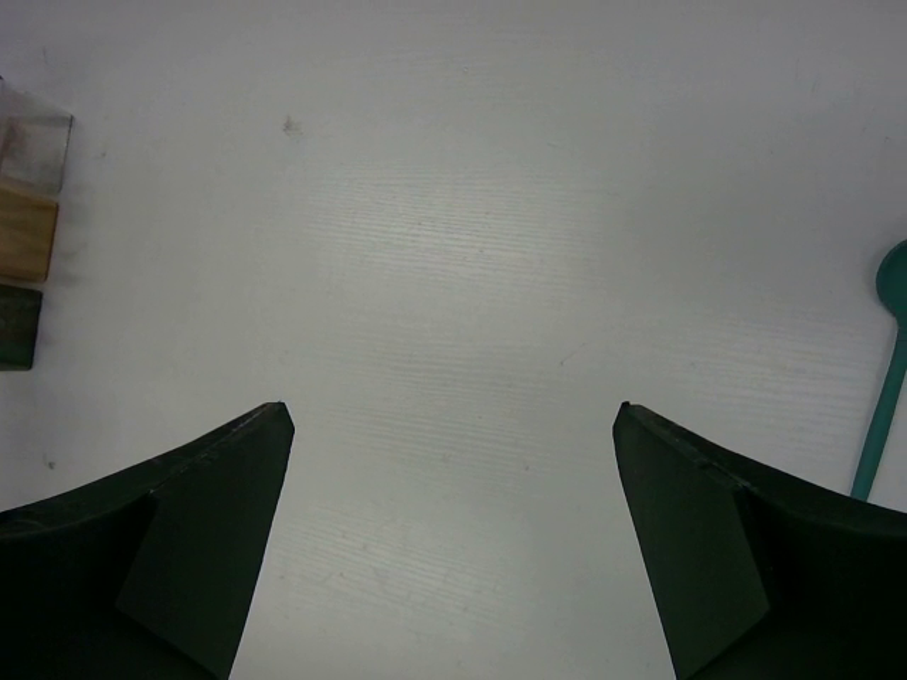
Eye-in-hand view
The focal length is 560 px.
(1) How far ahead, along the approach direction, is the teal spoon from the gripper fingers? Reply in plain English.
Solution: Something like 13.1 centimeters.
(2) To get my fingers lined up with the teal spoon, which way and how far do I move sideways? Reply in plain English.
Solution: It's 22.7 centimeters right.
